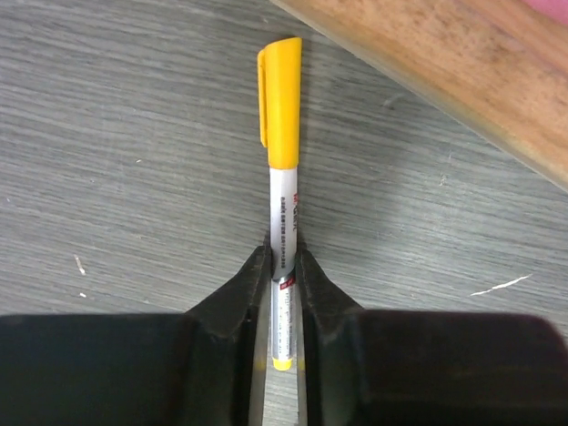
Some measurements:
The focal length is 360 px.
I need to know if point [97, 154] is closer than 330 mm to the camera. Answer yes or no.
yes
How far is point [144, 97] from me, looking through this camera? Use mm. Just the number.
130
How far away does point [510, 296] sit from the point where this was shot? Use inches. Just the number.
5.9
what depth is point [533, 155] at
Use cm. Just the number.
7.9
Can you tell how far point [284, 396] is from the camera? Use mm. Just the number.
188
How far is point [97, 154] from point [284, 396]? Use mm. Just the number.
150
